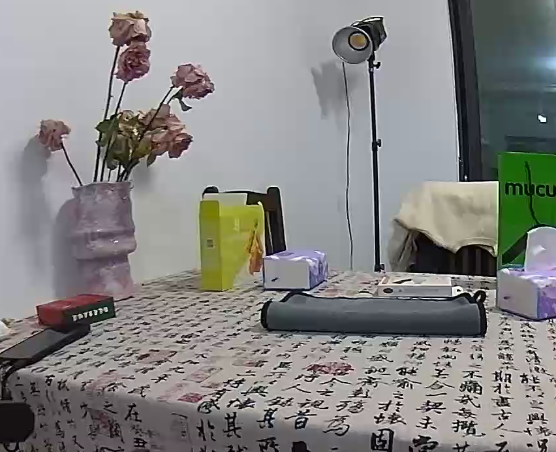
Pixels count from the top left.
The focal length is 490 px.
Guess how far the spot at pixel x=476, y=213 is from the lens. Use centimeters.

Approximately 168 centimeters.

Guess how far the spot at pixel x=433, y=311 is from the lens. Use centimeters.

Approximately 58 centimeters.

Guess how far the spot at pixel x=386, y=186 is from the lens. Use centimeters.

Approximately 225 centimeters.

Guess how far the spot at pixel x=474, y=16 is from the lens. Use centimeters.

Approximately 226 centimeters.

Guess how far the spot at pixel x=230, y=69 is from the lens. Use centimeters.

Approximately 157 centimeters.

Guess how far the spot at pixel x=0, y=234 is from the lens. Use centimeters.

Approximately 82 centimeters.

